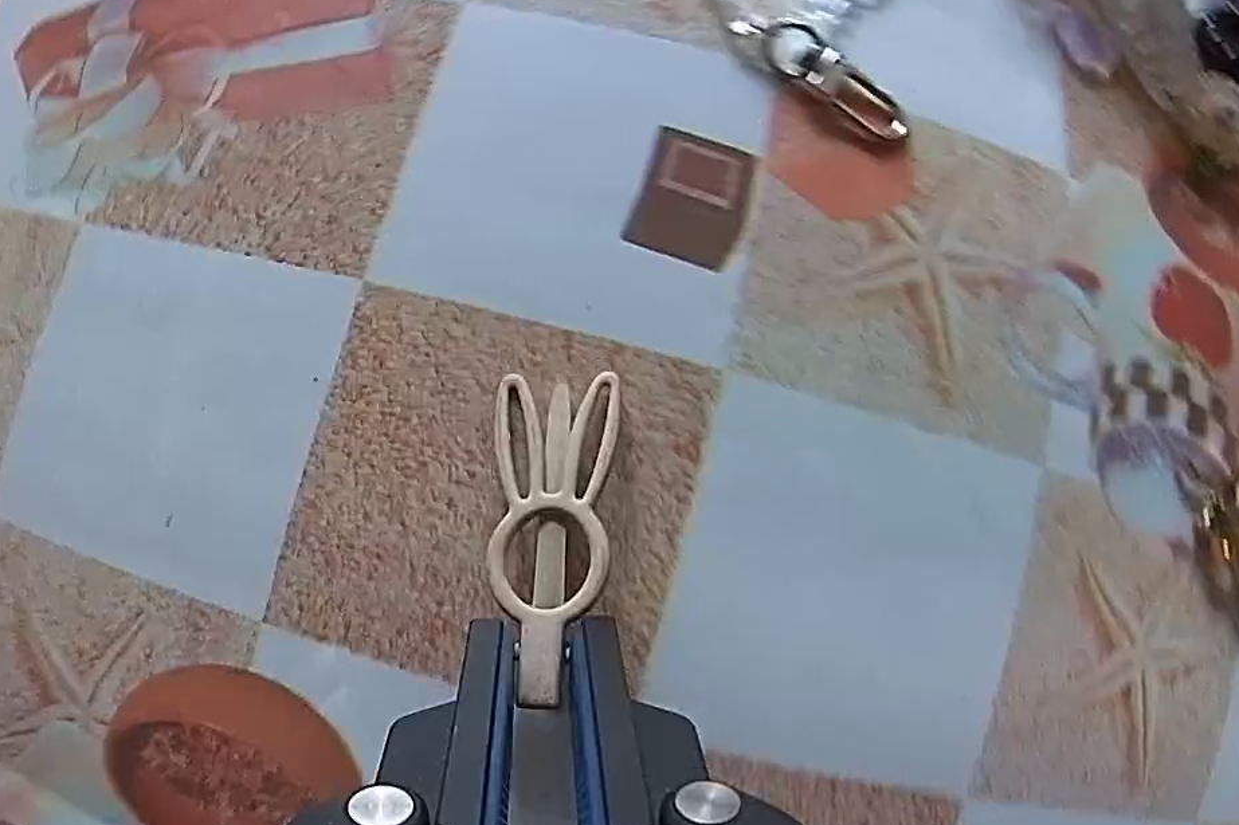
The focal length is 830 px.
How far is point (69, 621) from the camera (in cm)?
13.9
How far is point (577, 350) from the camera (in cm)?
14.2
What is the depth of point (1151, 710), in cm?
12.6
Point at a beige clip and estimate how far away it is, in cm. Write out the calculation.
Location: (552, 501)
Edge pixels: (538, 707), (559, 382)
Size in pixels = sqrt((559 - 538)^2 + (707 - 382)^2) = 326 px
Actual size: about 5.4 cm
Distance = focal length * actual size / size in pixels = 830 * 5.4 / 326 = 13.7 cm
